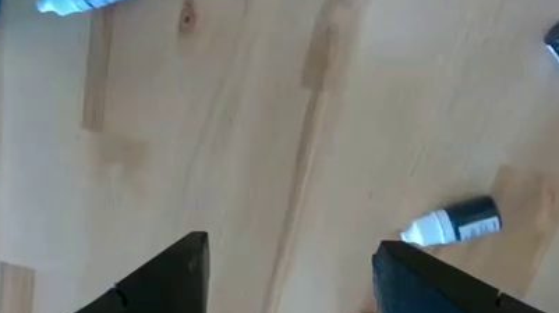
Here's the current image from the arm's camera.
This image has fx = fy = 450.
Question: Which way do you shift the gripper sideways to narrow the gap between it and the tiny bottle @ <467, 220>?
Answer: right

Question: So if the arm pushes the gripper 200 millimeters forward, do the fingertips end up past the tiny bottle @ <467, 220> or not? (Y/N)
Answer: Y

